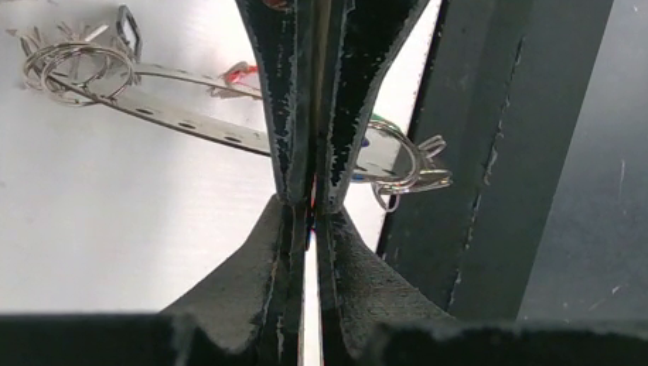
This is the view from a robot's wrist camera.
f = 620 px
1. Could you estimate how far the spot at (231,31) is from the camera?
332 millimetres
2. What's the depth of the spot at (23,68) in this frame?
296 millimetres
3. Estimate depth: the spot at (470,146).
411 millimetres
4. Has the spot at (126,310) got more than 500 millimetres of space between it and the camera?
no
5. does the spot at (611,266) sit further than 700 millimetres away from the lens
no
